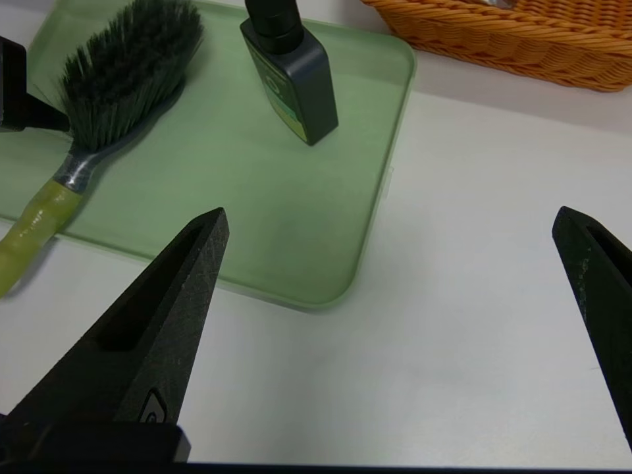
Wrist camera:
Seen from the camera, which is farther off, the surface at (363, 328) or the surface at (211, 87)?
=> the surface at (211, 87)
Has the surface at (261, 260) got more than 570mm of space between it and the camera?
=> no
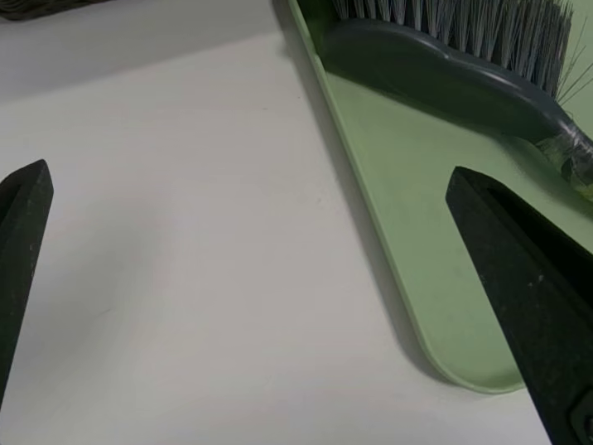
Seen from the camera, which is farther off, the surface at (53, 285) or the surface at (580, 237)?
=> the surface at (580, 237)
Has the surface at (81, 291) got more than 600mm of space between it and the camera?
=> no
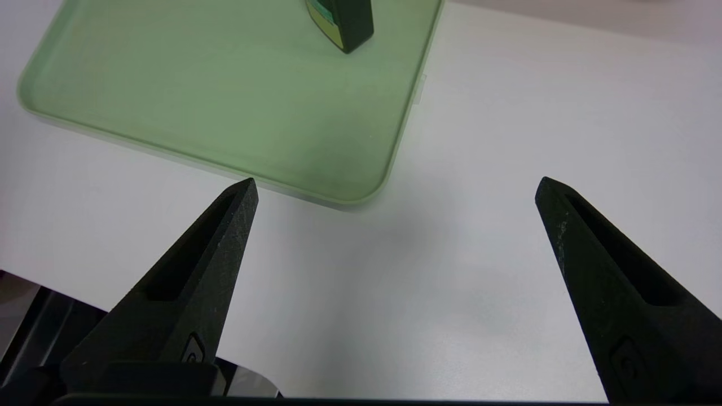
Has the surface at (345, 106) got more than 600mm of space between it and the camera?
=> no
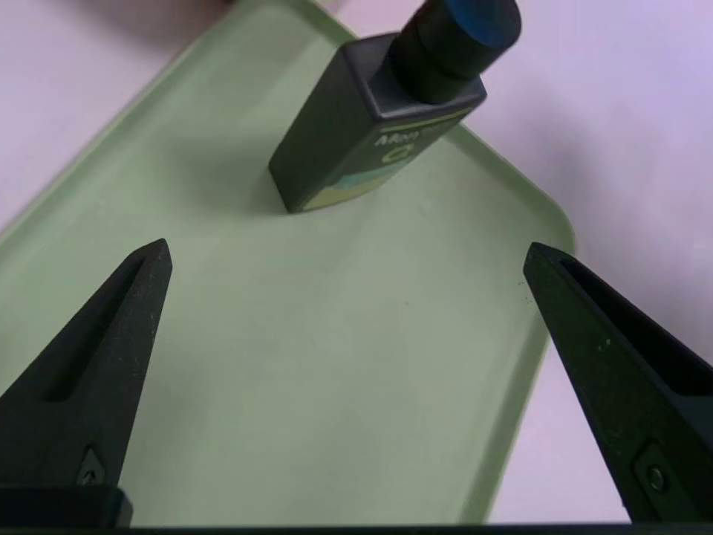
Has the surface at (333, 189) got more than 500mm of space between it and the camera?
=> no
